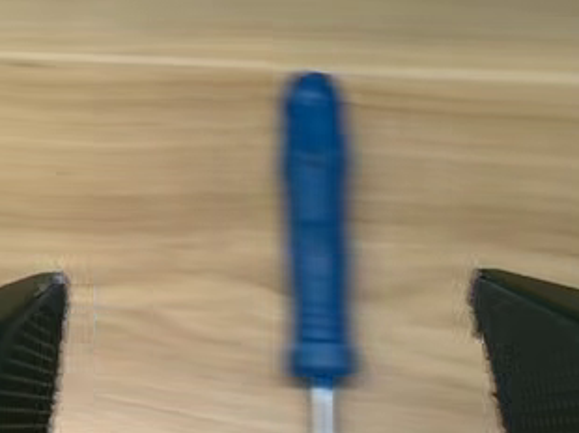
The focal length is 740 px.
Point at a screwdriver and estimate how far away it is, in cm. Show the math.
Position in the image: (318, 359)
Edge pixels: (292, 373), (349, 371)
Size in pixels = √((349 - 292)² + (373 - 371)²) = 57 px
Actual size ≈ 1.5 cm
Depth = focal length · actual size / size in pixels = 740 · 1.5 / 57 = 19.5 cm
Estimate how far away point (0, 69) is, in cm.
25.2
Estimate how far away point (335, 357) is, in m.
0.189
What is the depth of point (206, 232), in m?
0.220
